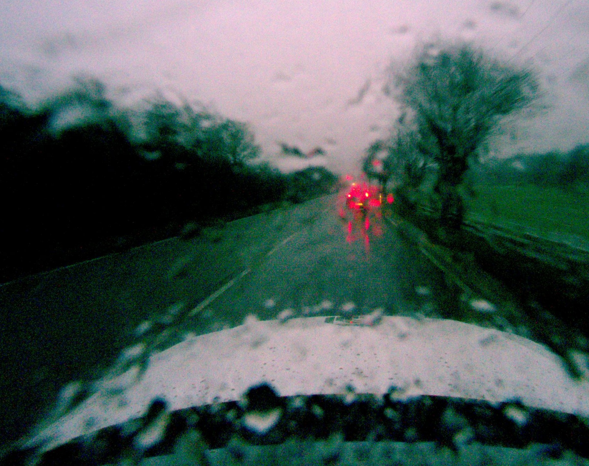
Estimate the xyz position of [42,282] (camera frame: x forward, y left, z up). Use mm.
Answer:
(6671, 4149, -752)

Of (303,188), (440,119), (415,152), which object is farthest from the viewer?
(303,188)

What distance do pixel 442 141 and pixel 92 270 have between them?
17.5 metres

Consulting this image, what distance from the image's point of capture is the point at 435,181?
21.6 meters

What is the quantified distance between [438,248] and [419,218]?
25.8 feet

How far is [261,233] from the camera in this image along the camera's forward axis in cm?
1244

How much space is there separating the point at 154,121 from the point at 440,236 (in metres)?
16.6

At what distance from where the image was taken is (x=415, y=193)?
33808 millimetres

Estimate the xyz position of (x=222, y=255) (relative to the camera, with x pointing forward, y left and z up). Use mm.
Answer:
(8468, 1604, -468)

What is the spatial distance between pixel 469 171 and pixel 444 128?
292 centimetres

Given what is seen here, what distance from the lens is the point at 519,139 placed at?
17.5 meters

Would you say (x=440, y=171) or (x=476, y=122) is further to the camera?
(x=440, y=171)

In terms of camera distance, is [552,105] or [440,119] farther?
[440,119]

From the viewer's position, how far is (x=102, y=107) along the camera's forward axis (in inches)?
716

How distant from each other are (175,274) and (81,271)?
1.97m

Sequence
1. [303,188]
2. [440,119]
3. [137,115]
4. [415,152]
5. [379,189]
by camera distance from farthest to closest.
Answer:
1. [303,188]
2. [379,189]
3. [415,152]
4. [137,115]
5. [440,119]

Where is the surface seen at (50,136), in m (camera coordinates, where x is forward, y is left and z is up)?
(13.72, 8.79, 3.62)

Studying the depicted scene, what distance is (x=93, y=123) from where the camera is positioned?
1690 cm

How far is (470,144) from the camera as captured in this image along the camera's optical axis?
17.5 metres

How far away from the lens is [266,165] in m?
72.9

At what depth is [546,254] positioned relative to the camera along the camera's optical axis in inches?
599

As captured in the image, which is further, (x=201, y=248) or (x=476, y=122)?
(x=476, y=122)

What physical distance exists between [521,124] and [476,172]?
447 centimetres
